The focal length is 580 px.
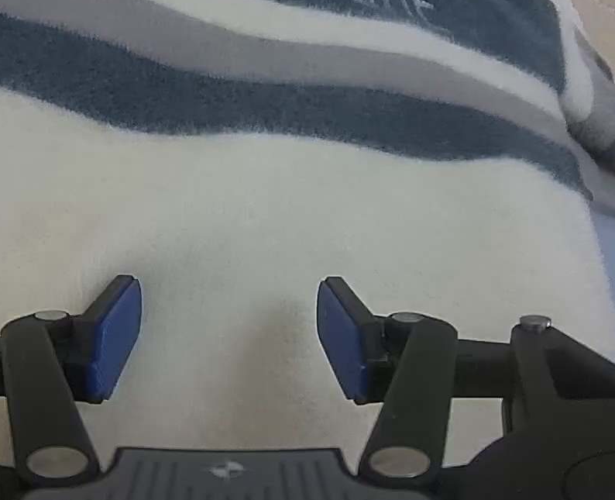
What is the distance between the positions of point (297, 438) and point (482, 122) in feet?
0.57

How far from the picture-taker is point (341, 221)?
0.21 meters

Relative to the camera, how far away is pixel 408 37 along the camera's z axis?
10.78 inches

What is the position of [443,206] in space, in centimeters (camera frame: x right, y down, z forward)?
(5.5, -1.6, 23.1)

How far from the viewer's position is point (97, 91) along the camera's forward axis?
7.12 inches

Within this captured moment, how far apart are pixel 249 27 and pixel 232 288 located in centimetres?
11.8

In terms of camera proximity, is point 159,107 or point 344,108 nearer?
point 159,107

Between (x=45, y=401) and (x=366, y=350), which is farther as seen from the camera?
(x=366, y=350)

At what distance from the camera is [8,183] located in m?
0.15

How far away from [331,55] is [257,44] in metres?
0.04

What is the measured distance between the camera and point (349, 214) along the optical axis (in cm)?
21.1

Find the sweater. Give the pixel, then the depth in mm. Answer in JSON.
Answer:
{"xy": [107, 101], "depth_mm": 181}

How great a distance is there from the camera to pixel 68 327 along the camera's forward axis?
0.10 m

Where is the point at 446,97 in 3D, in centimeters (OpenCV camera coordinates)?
(6.7, -6.9, 26.2)

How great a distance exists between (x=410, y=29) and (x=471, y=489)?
261 mm

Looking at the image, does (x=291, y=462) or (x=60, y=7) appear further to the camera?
(x=60, y=7)

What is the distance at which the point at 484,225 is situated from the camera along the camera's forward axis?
23.6cm

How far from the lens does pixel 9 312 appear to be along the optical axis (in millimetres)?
141
